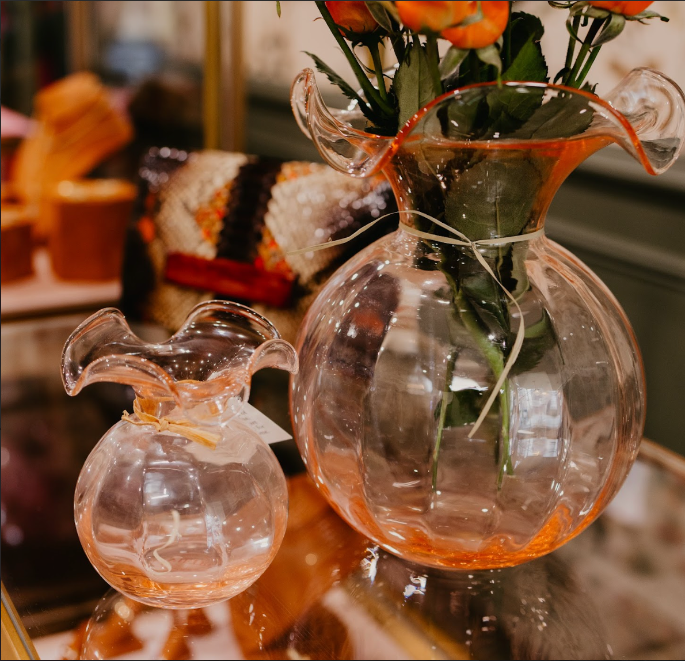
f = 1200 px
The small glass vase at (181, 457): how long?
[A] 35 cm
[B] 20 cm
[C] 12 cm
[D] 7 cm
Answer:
[C] 12 cm
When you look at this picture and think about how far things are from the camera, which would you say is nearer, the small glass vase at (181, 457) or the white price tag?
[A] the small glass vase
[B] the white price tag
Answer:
[A] the small glass vase
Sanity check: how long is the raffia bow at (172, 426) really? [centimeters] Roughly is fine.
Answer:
4 cm
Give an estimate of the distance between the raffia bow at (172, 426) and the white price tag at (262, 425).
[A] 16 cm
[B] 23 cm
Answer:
[A] 16 cm
